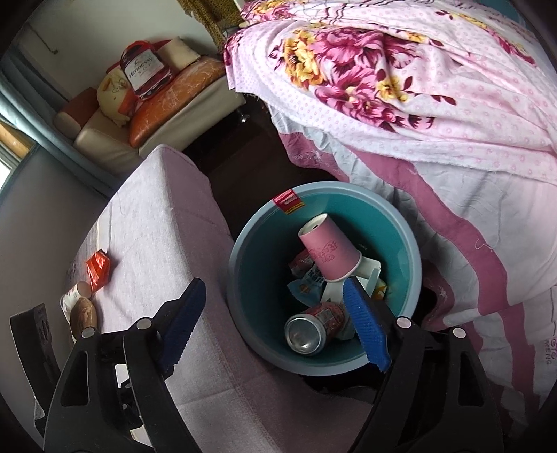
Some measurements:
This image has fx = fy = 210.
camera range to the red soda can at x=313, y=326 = 0.23 m
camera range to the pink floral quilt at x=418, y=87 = 0.14 m
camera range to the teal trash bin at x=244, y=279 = 0.28 m
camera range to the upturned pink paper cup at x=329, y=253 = 0.30 m
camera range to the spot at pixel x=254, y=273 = 0.30 m
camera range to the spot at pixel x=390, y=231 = 0.24 m
